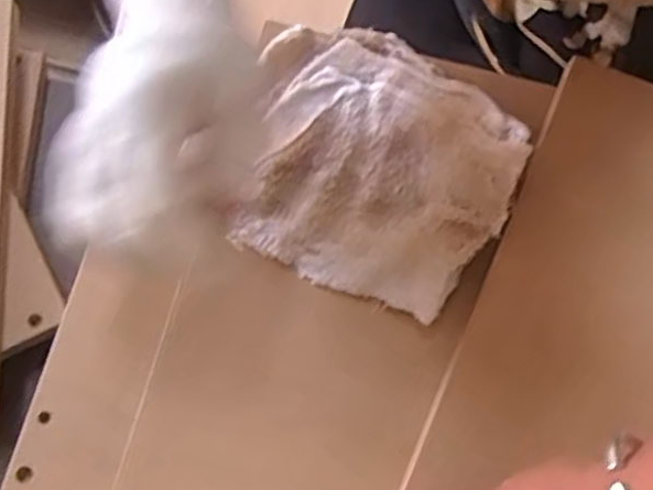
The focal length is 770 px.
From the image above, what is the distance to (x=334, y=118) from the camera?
46.4cm

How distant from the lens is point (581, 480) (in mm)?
316

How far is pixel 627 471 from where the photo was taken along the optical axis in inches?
12.16

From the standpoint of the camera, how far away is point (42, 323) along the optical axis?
1.633 feet

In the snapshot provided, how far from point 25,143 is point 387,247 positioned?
0.293m

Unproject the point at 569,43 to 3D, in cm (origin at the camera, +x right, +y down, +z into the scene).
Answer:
(16.2, -13.4, 52.2)

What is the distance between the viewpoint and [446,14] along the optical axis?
1.941 feet

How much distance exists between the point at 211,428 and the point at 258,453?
0.029 meters

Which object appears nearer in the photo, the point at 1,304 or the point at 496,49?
the point at 1,304

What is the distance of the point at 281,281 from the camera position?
0.439m

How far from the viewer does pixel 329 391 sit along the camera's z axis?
0.430 metres

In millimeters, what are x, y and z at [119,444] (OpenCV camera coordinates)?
(-117, 113, 427)

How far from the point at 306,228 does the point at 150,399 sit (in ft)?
0.417

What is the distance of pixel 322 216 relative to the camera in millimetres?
436

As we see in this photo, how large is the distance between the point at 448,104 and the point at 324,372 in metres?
0.168

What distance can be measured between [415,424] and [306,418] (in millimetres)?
61

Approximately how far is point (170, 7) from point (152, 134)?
0.064 metres

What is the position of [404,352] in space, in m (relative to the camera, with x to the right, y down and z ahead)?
(0.044, 0.062, 0.435)

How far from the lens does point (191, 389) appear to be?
0.419 metres
